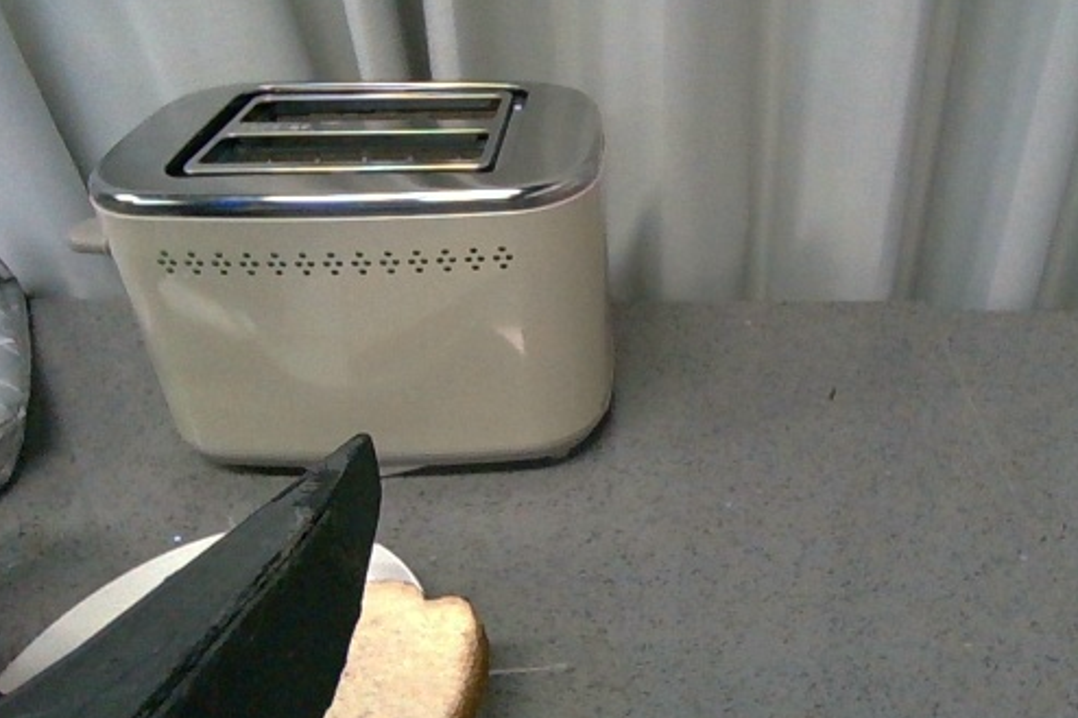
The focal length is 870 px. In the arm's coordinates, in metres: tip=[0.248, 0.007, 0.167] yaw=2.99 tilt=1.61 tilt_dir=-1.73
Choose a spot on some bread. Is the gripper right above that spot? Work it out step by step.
Bread: pixel (415, 673)
Going straight down, the gripper lands: below the image
Offset right in the image ≈ -0.110 m
Offset up in the image ≈ 0.155 m
Image right, in the arm's axes = (cos(yaw), sin(yaw)) = (cos(2.99), sin(2.99)) = (-0.989, 0.151)
Image up, in the arm's axes = (-sin(yaw), cos(yaw)) = (-0.151, -0.989)
Move = offset right × image right + offset up × image up = -0.110 × (-0.989, 0.151) + 0.155 × (-0.151, -0.989) = (0.085, -0.170) m
Target = tip + move = (0.248, 0.007) + (0.085, -0.170) = (0.333, -0.163) m
Distance to move = √(0.085² + (-0.170)²) = 0.190 m
Lined up (within 0.02 m)? 0.190 ≥ 0.02, so no
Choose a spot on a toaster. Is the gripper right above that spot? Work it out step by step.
Toaster: pixel (352, 258)
Going straight down, the gripper lands: below the image
Offset right in the image ≈ -0.150 m
Offset up in the image ≈ 0.283 m
Image right, in the arm's axes = (cos(yaw), sin(yaw)) = (cos(2.99), sin(2.99)) = (-0.989, 0.151)
Image up, in the arm's axes = (-sin(yaw), cos(yaw)) = (-0.151, -0.989)
Move = offset right × image right + offset up × image up = -0.150 × (-0.989, 0.151) + 0.283 × (-0.151, -0.989) = (0.106, -0.303) m
Target = tip + move = (0.248, 0.007) + (0.106, -0.303) = (0.354, -0.296) m
Distance to move = √(0.106² + (-0.303)²) = 0.321 m
Lined up (within 0.02 m)? 0.321 ≥ 0.02, so no
